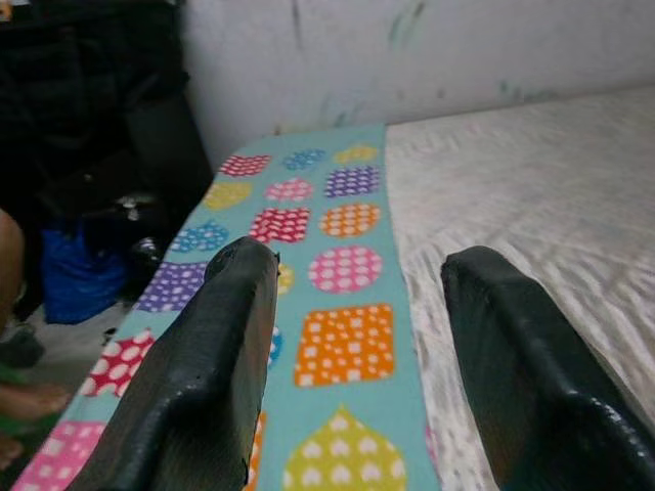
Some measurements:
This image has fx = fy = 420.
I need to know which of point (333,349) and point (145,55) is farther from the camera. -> point (145,55)
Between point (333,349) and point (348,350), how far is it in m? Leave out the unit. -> 0.022
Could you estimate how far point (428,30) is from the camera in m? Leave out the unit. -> 1.162
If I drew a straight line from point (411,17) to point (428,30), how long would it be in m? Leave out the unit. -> 0.057
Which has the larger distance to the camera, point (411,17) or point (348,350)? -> point (411,17)
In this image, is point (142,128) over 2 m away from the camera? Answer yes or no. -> no
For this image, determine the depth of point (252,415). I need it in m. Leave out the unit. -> 0.076
